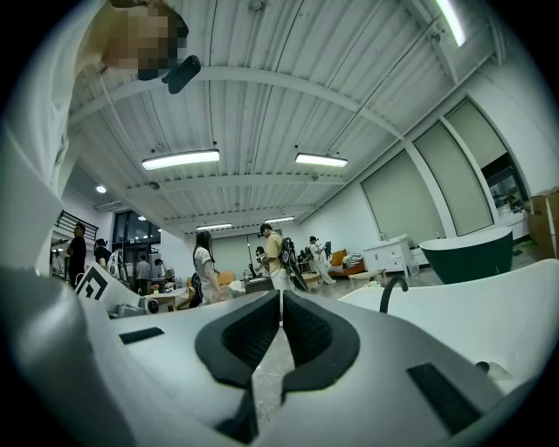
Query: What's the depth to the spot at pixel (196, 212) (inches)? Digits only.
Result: 147.7
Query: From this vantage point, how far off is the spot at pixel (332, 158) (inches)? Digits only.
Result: 90.0
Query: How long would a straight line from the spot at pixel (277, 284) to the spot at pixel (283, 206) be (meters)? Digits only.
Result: 3.339
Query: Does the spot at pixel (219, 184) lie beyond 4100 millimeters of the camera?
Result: No.
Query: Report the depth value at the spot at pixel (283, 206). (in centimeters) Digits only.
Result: 489.6
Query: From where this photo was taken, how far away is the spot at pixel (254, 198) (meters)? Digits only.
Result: 3.862
